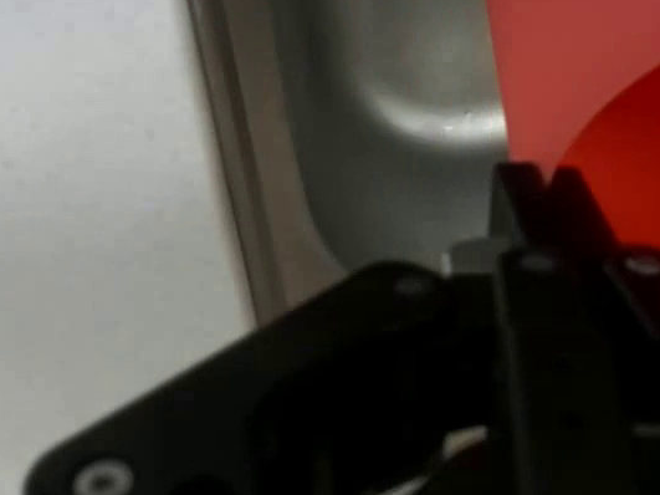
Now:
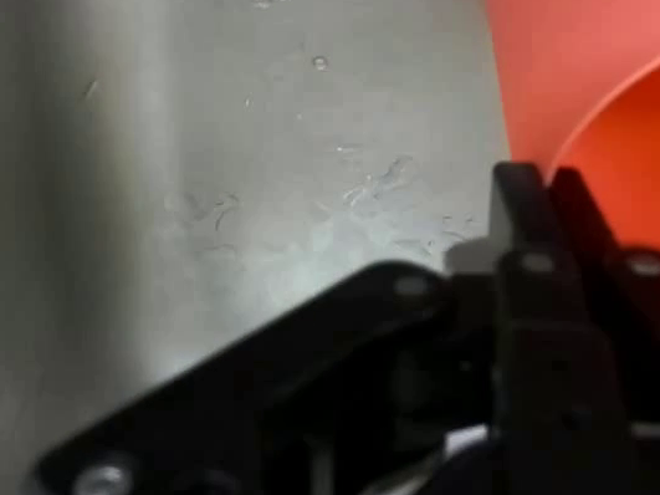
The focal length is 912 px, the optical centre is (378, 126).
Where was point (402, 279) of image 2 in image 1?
on the gripper
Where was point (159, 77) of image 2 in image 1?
out of view
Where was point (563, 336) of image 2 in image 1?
on the gripper
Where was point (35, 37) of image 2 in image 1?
out of view
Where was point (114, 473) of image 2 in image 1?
on the gripper
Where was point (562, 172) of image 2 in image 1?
on the gripper
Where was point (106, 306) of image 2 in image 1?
[328, 60]
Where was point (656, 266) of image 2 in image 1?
on the gripper
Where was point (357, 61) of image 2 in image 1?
out of view
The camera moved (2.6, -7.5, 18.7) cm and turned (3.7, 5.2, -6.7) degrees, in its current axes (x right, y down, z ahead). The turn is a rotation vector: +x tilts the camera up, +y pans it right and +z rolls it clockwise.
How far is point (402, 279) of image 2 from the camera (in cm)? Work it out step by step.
In image 1: it moves with the camera, so can't triangulate
Estimated depth: about 12.1 cm
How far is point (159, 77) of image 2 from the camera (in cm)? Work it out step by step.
In image 1: out of view, so can't triangulate
Estimated depth: about 30.8 cm
